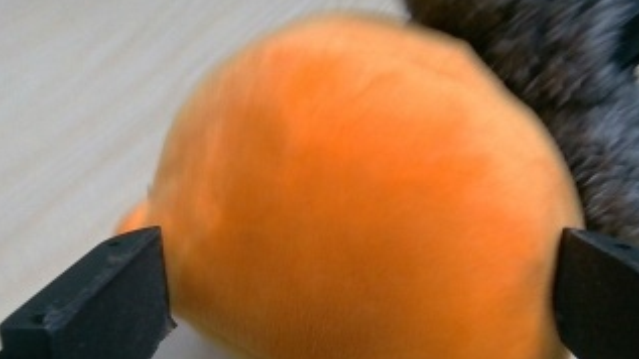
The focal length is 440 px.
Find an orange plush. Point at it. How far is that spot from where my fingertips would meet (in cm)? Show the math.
Where the fingertips would meet: pixel (355, 247), depth ≈ 11.4 cm
Orange plush: pixel (361, 204), depth ≈ 8.1 cm
Forward = object depth − fingertip depth = 8.1 − 11.4 = -3.3 cm
Right of the fingertips ≈ -0.2 cm
Down from the fingertips ≈ -1.0 cm
Total distance = √(forward² + right² + down²) = √((-3.3)² + (-0.2)² + (-1.0)²) = 3.5 cm
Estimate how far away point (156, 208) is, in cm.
10.5
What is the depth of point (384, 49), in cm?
9.8
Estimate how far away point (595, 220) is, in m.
0.096
